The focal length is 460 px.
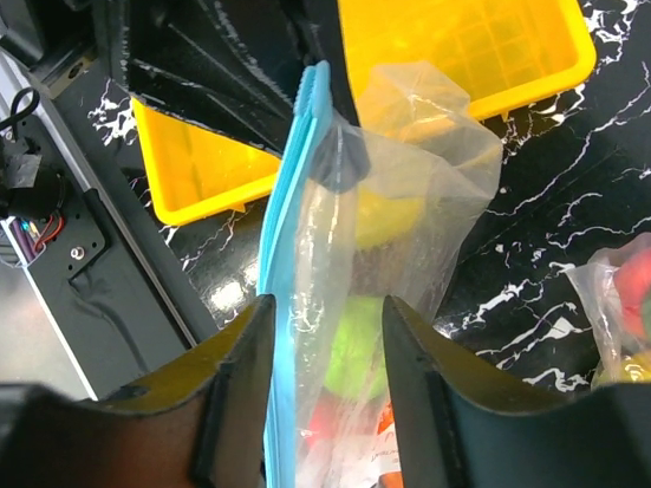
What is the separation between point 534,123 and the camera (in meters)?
0.384

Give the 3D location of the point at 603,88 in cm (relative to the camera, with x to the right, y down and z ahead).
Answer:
(22.6, -12.7, 37.0)

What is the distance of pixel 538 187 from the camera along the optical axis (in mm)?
380

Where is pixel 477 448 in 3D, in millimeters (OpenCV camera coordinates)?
(19, 25, 56)

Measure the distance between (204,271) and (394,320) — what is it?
37.2 cm

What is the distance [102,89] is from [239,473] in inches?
21.23

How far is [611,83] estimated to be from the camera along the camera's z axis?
14.49 inches

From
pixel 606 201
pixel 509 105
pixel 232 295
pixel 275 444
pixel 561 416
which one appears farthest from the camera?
pixel 232 295

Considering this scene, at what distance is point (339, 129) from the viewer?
14.1 centimetres

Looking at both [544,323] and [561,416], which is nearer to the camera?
[561,416]

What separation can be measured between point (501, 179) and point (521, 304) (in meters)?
0.106

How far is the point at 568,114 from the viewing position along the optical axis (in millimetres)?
377

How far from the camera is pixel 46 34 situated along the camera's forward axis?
4.62 inches

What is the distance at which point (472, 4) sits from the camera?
0.403 metres

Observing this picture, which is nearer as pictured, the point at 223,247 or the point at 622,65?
the point at 622,65

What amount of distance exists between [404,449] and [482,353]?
303 mm

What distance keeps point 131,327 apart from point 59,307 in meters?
0.098

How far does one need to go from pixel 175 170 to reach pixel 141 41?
34.0 cm

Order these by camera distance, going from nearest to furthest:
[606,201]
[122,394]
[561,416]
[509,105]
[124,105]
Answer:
[561,416], [122,394], [509,105], [606,201], [124,105]

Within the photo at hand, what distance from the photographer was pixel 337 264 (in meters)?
0.164

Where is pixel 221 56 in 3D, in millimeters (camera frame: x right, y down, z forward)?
(-30, -54, 132)

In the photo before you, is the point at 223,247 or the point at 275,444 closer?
the point at 275,444

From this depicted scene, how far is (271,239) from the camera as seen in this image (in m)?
0.146
